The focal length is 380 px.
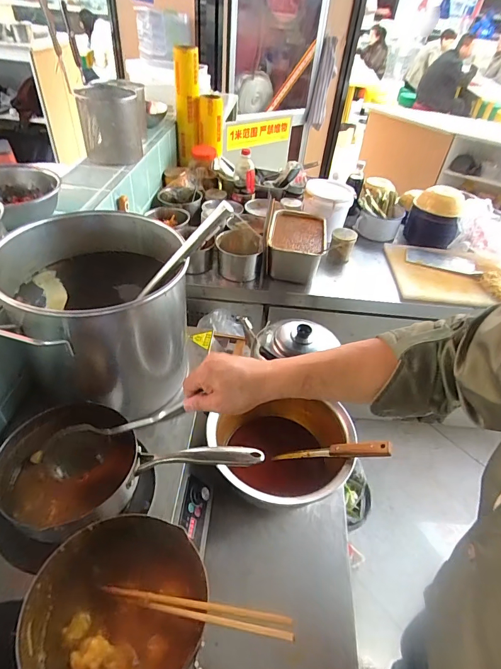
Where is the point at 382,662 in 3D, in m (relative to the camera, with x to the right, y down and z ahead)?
(0.379, 0.942, 1.087)

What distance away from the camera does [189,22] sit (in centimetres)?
193.6

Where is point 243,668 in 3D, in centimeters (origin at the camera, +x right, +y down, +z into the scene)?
(-1.1, 52.6, 59.6)

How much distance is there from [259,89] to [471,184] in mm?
1473

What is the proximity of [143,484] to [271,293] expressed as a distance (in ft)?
2.272

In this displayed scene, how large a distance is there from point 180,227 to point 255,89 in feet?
4.426

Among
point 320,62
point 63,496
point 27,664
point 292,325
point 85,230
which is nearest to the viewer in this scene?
point 27,664

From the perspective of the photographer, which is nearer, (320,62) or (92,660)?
(92,660)

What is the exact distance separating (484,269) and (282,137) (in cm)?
106.5

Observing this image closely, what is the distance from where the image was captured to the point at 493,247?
1.262 metres

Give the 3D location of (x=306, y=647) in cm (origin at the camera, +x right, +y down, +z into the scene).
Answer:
(9.4, 52.1, 63.0)

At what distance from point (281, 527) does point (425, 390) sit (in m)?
0.495

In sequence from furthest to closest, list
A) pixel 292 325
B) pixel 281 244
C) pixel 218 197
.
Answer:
pixel 218 197 > pixel 281 244 > pixel 292 325

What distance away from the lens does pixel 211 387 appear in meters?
0.478

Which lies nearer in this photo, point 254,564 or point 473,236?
point 254,564

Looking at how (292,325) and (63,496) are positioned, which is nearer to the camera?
(63,496)

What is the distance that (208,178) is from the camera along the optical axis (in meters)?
1.422

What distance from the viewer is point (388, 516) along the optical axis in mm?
1496

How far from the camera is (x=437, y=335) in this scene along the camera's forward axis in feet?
1.362

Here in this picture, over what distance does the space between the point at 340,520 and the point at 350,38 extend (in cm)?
205.0

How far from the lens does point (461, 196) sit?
48.04 inches

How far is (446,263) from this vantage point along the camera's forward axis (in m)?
1.286

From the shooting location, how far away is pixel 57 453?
1.893 feet
